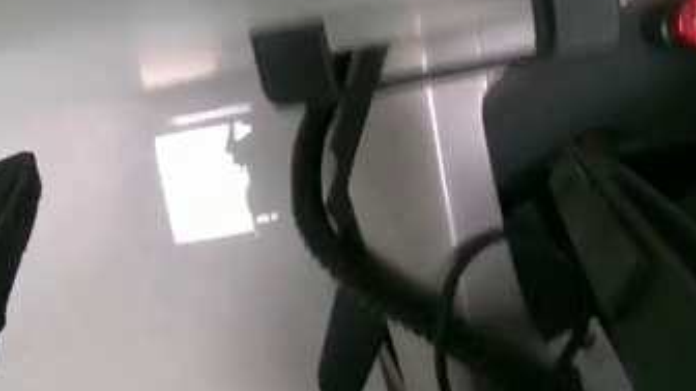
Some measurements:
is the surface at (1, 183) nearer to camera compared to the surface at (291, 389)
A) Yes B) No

A) Yes

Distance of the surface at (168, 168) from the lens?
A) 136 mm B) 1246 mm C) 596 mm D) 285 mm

C) 596 mm

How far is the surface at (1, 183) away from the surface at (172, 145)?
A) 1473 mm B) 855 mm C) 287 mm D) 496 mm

D) 496 mm

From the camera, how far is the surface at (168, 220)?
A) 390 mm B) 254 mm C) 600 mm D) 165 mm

C) 600 mm

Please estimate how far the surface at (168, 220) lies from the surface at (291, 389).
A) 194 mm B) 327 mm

A) 194 mm

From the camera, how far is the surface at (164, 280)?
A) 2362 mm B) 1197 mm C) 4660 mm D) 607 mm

D) 607 mm

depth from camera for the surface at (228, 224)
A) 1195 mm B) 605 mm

B) 605 mm

